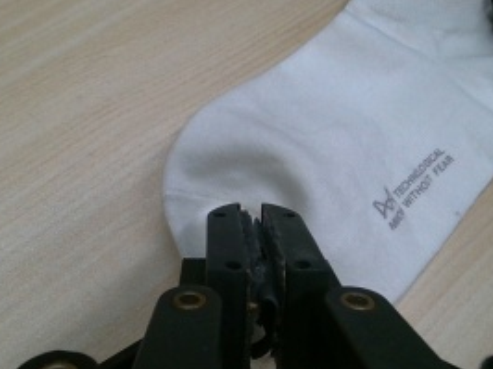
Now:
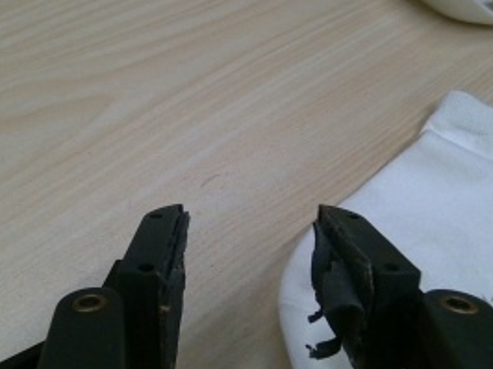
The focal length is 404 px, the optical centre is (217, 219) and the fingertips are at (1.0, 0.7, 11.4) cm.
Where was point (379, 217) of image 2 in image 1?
[285, 101]
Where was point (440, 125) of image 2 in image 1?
[359, 8]
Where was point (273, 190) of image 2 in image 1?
[169, 72]
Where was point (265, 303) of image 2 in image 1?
[150, 195]
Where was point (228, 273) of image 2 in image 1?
[110, 161]
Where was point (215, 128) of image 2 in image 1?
[106, 5]
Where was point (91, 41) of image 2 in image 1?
out of view
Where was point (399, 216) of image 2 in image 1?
[309, 100]
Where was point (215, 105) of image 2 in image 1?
out of view
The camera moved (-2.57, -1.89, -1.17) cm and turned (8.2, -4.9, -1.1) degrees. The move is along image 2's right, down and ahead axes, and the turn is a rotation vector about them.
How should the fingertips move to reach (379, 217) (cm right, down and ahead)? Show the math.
In image 1: (285, 101)
Lens distortion: small
Corrected for the turn = (285, 101) rotated by (-8.2, 4.9, 1.1) degrees = (320, 162)
Disparity in x = 320 - 379 = -59 px
Pixels from centre = 320 - 217 = 103 px
Depth = (focal length * move right - pixels from centre * move ahead) / disparity = (404 * (-2.57) - 103 * (-1.17)) / (-59) = (-1038.28 - (-120.51)) / (-59) = -917.77 / (-59) = 15.6 cm
Right of the camera = (x - centre x) * depth / focal length = (379 - 217) * 15.6 / 404 = 6.3 cm
Down from the camera = (y - centre y) * depth / focal length = (217 - 219) * 15.6 / 404 = -0.1 cm
Offset = (right, down, depth) - fingertips = (6.3, -0.1, 15.6) - (1.0, 0.7, 11.4) = (5.3, -0.8, 4.2) cm
Between the fingers? no
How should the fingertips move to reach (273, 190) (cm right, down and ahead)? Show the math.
In image 1: (169, 72)
Lens distortion: small
Corrected for the turn = (169, 72) rotated by (-8.2, 4.9, 1.1) degrees = (207, 135)
Disparity in x = 207 - 273 = -66 px
Pixels from centre = 207 - 217 = -10 px
Depth = (focal length * move right - pixels from centre * move ahead) / disparity = (404 * (-2.57) - (-10) * (-1.17)) / (-66) = (-1038.28 - 11.7) / (-66) = -1049.98 / (-66) = 15.9 cm
Right of the camera = (x - centre x) * depth / focal length = (273 - 217) * 15.9 / 404 = 2.2 cm
Down from the camera = (y - centre y) * depth / focal length = (190 - 219) * 15.9 / 404 = -1.1 cm
Offset = (right, down, depth) - fingertips = (2.2, -1.1, 15.9) - (1.0, 0.7, 11.4) = (1.2, -1.8, 4.5) cm
Between the fingers? no
